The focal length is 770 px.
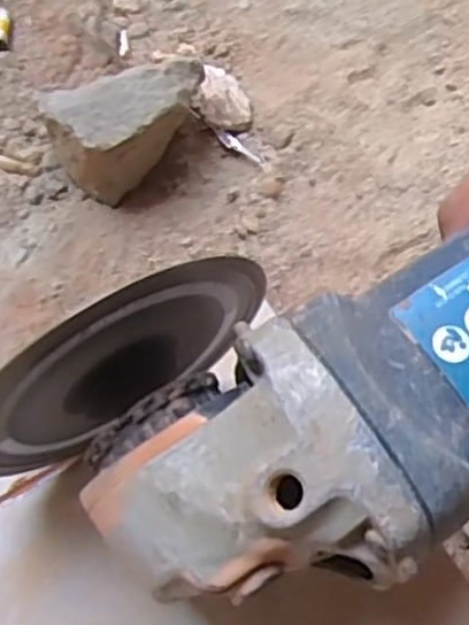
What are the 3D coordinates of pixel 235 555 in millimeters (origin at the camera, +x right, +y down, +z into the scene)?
(1, 56, 188)

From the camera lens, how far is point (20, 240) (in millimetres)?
415

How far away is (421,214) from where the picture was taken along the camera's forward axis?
435mm

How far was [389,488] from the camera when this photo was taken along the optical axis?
183 mm

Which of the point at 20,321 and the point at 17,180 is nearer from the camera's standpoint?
the point at 20,321

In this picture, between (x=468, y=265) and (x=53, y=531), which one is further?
(x=53, y=531)

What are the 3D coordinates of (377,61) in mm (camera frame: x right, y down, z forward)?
(93, -163, 479)

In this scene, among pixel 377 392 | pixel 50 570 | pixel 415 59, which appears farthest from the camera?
pixel 415 59

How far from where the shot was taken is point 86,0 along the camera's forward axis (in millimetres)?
494

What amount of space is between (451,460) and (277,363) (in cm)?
4.8

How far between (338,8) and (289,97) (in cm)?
8.5

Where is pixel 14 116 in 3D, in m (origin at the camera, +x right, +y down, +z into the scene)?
(-0.129, -0.115, 0.449)

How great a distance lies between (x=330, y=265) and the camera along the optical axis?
0.423 metres

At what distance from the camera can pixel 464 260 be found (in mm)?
216

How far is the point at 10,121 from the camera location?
449mm

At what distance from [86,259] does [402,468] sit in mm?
262

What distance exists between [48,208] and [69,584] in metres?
0.231

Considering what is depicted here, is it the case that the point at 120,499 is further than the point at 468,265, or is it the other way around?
the point at 468,265

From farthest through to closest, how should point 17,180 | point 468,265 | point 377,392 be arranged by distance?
point 17,180
point 468,265
point 377,392

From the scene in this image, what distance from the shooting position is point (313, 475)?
183mm

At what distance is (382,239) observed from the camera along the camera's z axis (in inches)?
16.86

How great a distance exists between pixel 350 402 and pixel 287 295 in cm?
22.7
